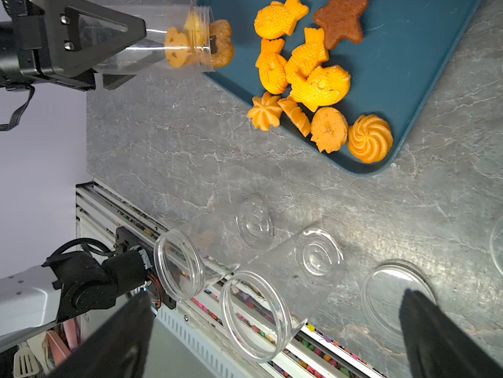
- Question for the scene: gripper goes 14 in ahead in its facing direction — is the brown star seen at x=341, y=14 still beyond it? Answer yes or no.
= no
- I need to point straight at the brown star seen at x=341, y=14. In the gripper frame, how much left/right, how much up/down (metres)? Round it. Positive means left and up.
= [-0.06, 0.07]
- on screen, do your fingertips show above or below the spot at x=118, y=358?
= above
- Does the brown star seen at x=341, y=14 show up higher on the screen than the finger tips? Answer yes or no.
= yes
